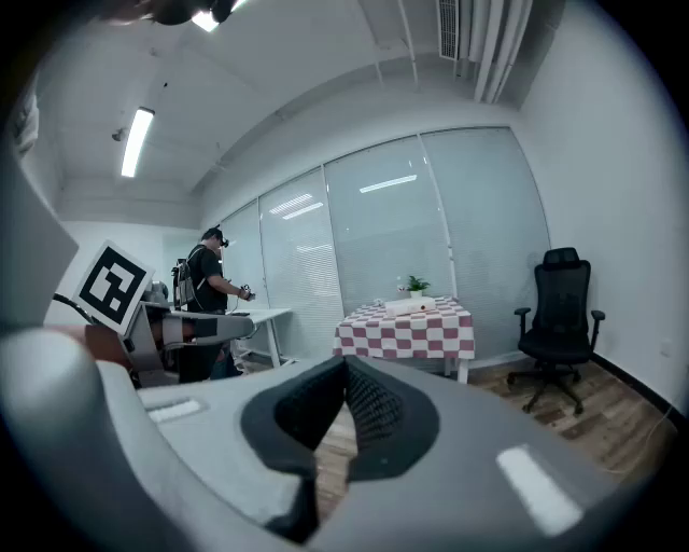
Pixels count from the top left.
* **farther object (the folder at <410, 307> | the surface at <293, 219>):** the surface at <293, 219>
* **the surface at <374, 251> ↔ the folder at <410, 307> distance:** 71 centimetres
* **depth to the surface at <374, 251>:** 153 centimetres
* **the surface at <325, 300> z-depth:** 175 centimetres
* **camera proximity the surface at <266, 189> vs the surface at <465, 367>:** the surface at <465, 367>
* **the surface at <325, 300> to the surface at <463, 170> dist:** 189 centimetres
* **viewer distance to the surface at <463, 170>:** 116 centimetres
